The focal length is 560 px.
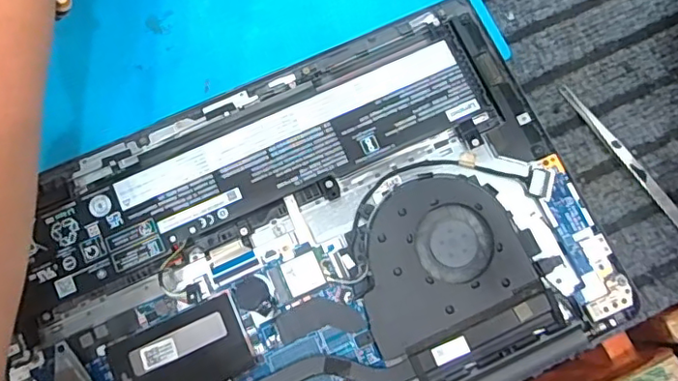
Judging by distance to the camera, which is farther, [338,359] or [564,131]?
[564,131]

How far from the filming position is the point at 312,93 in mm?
357

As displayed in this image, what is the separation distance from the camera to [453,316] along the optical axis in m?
0.331

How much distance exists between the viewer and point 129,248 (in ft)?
1.114

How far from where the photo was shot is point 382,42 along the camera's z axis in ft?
1.209

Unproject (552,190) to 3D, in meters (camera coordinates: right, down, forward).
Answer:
(0.132, -0.001, 0.347)

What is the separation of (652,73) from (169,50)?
33.0cm

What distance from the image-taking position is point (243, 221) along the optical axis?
0.346 meters

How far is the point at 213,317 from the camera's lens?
0.332 meters

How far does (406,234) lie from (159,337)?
15.8 cm

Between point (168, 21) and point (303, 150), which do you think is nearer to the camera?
point (303, 150)

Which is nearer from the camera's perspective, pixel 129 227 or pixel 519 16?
pixel 129 227

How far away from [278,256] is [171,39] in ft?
0.557

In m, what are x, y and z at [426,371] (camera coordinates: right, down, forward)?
(0.049, 0.102, 0.326)

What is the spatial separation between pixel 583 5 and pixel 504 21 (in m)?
0.058

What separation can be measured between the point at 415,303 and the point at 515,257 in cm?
6.6

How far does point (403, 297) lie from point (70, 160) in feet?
0.751

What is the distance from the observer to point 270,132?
350 mm

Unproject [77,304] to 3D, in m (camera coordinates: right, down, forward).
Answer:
(-0.157, 0.068, 0.340)

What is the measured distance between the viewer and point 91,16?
38.4 cm

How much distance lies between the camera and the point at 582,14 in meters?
0.383
